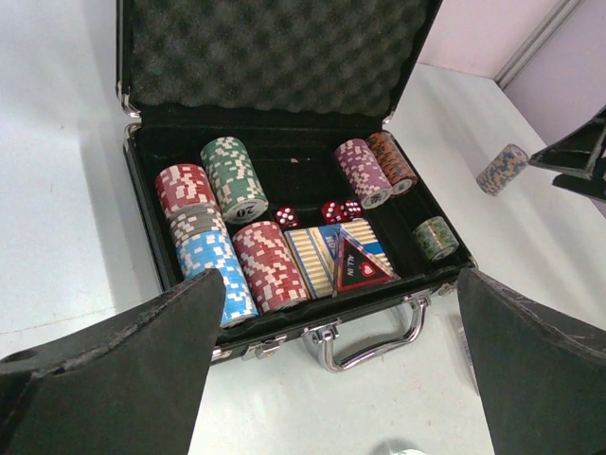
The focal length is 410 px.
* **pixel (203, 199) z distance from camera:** 12.3 inches
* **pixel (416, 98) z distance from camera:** 25.8 inches
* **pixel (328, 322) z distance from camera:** 12.1 inches
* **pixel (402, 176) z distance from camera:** 17.1 inches
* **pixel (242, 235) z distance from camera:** 12.5 inches
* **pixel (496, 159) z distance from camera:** 21.5 inches
